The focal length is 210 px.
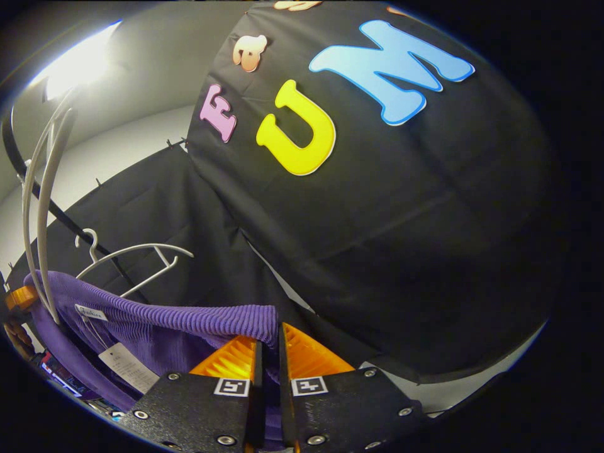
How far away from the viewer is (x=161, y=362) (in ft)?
0.342

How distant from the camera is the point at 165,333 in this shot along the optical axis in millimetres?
118

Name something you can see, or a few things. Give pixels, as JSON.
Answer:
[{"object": "purple garment", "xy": [162, 321]}, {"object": "bright ceiling light", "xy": [77, 63]}, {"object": "empty hanger", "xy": [134, 258]}, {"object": "paper tag", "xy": [128, 368]}]

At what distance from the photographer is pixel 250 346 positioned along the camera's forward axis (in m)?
0.090

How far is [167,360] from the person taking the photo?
108mm

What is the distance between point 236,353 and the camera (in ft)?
0.260
